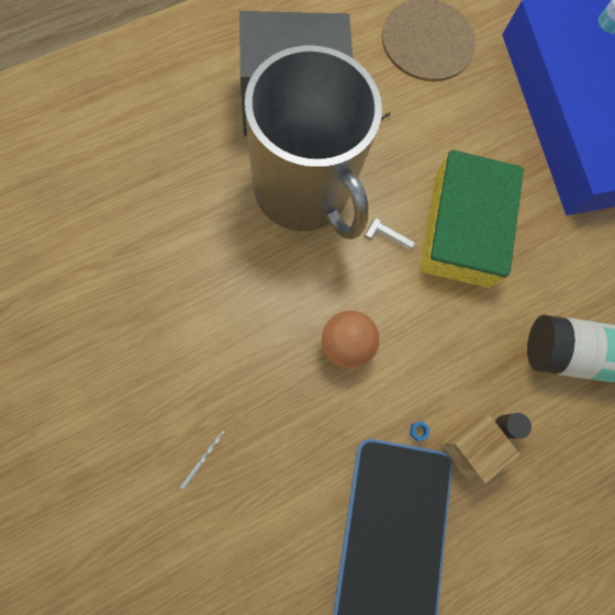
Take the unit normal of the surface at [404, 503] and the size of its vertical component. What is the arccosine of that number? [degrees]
0
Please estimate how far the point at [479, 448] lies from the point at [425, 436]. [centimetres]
4
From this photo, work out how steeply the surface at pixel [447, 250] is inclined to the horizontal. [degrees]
0
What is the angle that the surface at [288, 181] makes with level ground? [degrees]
89
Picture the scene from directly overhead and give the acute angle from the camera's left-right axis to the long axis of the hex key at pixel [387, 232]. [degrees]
30
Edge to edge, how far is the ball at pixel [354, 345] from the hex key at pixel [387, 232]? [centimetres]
7
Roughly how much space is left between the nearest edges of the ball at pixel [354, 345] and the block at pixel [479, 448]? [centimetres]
8
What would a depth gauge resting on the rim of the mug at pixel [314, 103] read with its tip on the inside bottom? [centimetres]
11
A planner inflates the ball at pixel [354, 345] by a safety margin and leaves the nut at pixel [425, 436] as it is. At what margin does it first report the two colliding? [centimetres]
6
